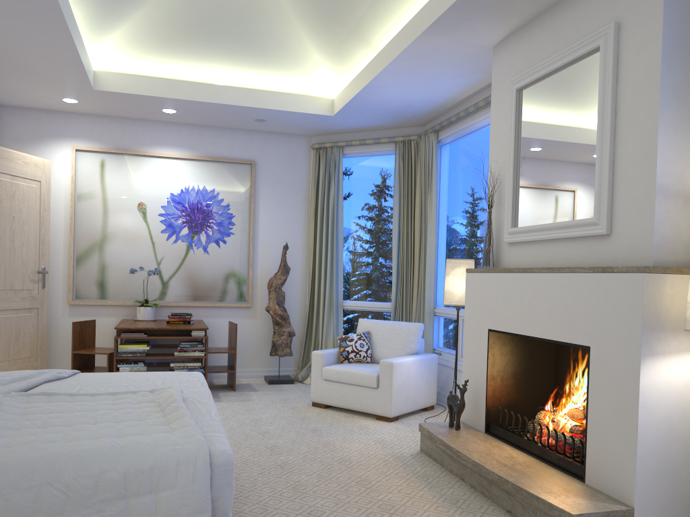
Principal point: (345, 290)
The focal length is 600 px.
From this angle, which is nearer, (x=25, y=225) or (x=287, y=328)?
(x=25, y=225)

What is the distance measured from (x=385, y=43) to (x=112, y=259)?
10.4ft

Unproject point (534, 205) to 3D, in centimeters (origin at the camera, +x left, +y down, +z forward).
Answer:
(-102, -46, 321)

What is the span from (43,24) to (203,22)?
4.62 feet

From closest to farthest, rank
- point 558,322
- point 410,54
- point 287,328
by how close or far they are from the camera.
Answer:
1. point 558,322
2. point 410,54
3. point 287,328

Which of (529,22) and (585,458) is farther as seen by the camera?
(529,22)

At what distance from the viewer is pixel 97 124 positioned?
5.55 metres

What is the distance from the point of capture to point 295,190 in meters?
6.11

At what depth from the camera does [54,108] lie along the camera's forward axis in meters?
5.35

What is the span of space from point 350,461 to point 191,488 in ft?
5.83

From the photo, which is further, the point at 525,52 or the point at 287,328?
the point at 287,328

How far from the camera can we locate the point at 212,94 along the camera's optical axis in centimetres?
504

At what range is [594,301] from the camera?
261cm

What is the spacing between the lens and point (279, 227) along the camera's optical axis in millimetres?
6070

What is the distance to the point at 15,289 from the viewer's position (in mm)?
4961

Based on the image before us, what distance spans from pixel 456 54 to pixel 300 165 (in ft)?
8.53

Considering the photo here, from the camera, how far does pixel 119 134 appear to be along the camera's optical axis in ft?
18.4

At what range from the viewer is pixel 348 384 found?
4.62 metres

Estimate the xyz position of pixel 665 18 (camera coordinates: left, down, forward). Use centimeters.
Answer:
(-130, -110, 241)

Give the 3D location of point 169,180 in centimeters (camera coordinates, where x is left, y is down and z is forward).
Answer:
(169, -106, 574)

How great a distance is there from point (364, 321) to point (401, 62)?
6.99 ft

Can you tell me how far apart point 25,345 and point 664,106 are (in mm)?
4979

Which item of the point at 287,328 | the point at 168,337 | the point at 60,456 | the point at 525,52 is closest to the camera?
the point at 60,456
